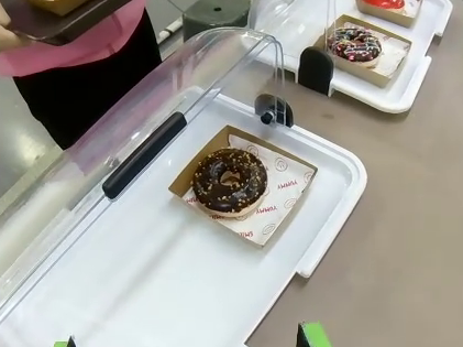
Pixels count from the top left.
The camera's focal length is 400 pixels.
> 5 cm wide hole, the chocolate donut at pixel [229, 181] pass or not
No.
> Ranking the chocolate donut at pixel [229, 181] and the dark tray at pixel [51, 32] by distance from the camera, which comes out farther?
The chocolate donut.
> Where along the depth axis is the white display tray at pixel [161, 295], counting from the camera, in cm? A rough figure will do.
~46 cm.
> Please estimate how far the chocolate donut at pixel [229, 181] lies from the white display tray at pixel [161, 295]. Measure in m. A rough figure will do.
~0.16 m.
